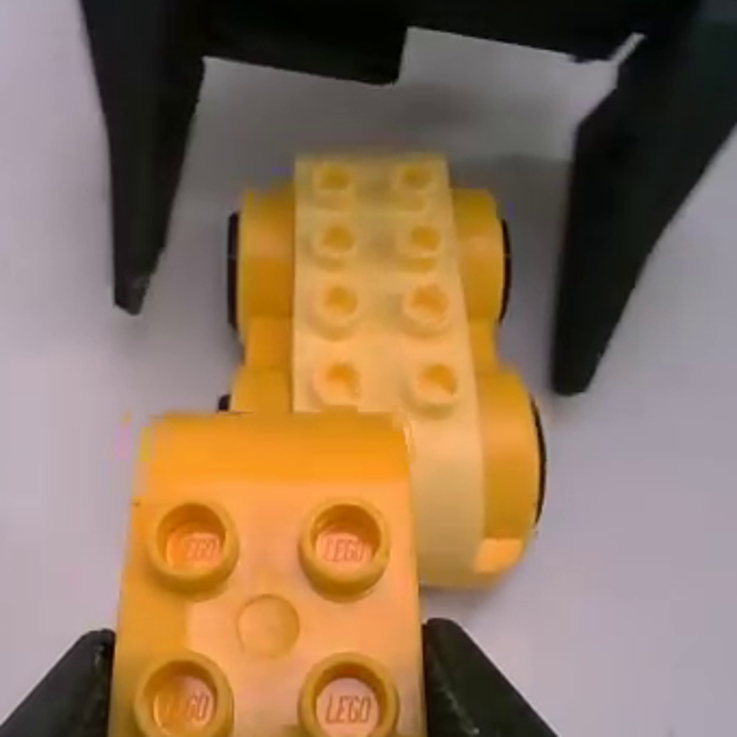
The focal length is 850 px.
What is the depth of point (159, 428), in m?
0.101
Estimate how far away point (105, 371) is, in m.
0.195
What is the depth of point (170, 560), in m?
0.090
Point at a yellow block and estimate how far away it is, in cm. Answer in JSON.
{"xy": [265, 714], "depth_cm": 8.1}
